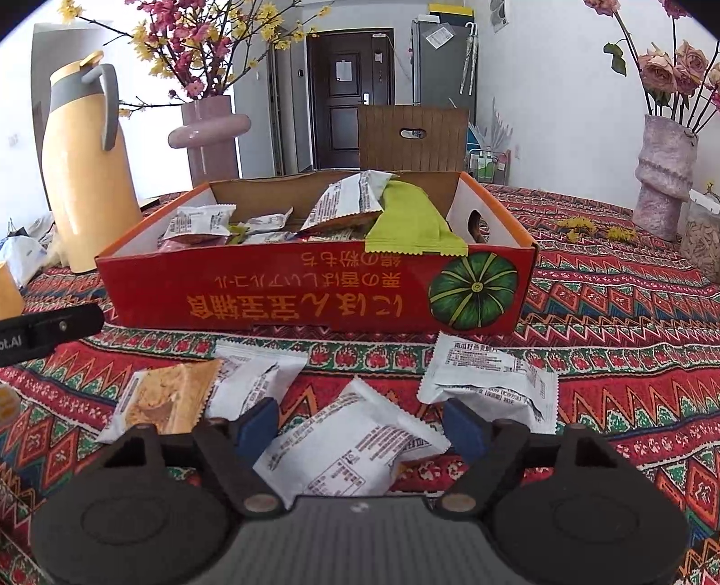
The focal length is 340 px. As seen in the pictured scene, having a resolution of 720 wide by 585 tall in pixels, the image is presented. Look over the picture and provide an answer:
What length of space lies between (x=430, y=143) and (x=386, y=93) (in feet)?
12.209

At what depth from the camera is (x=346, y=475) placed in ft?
0.351

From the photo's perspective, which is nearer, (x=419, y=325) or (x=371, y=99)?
(x=419, y=325)

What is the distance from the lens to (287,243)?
0.194m

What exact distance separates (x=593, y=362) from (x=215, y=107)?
60.5cm

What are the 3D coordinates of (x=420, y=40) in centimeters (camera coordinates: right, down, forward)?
(52.1, -224.2, 231.4)

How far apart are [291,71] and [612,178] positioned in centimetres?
372.6

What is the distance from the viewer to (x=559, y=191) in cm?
117.1

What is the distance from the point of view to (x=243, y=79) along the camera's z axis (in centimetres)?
244.1

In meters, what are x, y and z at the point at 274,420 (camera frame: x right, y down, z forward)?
(-0.034, 0.050, 0.122)

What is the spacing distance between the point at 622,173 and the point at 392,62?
163.73 inches

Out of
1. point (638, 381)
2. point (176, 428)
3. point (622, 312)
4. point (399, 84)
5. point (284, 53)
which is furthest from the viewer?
point (399, 84)

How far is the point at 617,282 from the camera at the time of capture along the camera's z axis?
29.1 cm

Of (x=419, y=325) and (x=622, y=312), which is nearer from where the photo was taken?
(x=419, y=325)

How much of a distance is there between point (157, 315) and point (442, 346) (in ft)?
0.705

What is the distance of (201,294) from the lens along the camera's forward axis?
0.717 feet

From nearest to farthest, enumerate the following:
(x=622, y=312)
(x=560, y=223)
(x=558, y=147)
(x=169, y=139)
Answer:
(x=622, y=312) → (x=560, y=223) → (x=169, y=139) → (x=558, y=147)

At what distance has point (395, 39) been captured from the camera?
356.0 centimetres

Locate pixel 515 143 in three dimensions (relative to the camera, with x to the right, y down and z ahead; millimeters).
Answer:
(894, -889, 1677)

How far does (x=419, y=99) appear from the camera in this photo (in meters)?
2.625

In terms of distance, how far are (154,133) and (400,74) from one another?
3149 mm

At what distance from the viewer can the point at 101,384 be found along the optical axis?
18.7cm

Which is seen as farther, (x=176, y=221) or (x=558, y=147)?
(x=558, y=147)
